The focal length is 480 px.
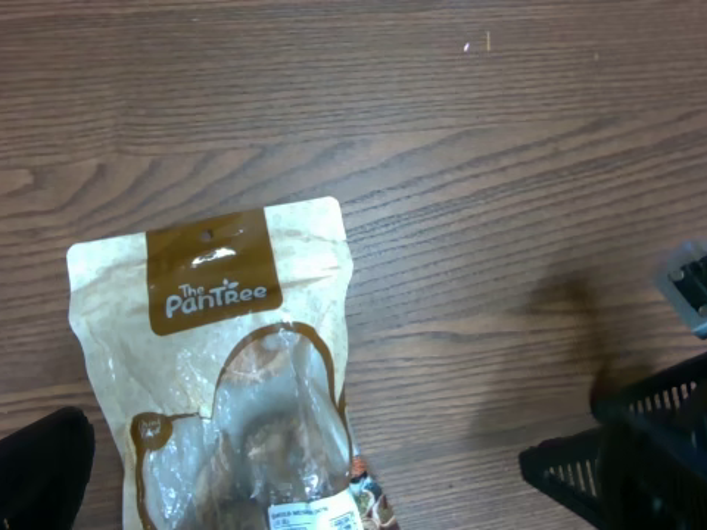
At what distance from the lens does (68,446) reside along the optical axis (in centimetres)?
8.6

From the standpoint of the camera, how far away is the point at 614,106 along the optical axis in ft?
1.11

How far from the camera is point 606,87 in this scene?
338 millimetres

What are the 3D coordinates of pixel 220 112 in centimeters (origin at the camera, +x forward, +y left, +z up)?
(28.8, 8.1, 9.3)

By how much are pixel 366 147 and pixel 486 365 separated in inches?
6.20

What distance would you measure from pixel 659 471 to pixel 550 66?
0.32 meters

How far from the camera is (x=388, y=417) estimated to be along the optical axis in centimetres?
29.1

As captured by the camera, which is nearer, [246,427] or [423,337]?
[246,427]

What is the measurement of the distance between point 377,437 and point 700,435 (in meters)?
0.16

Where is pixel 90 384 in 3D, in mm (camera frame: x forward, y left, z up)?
(262, 147, -67)

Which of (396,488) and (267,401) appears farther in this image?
(396,488)

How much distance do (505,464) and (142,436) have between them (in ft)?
0.72

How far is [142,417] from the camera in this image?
25.5 centimetres

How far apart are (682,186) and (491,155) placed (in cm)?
14.5

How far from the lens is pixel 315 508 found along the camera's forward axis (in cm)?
25.1

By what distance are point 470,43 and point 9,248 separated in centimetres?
31.1

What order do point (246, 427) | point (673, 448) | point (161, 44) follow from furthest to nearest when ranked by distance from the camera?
point (161, 44) > point (246, 427) > point (673, 448)

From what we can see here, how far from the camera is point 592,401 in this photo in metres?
0.32

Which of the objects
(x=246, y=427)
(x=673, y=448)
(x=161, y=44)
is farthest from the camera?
(x=161, y=44)

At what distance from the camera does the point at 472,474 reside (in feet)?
0.98

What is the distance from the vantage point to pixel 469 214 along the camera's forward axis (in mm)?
311

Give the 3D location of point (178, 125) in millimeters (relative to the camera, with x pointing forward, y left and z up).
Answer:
(282, 104, 83)
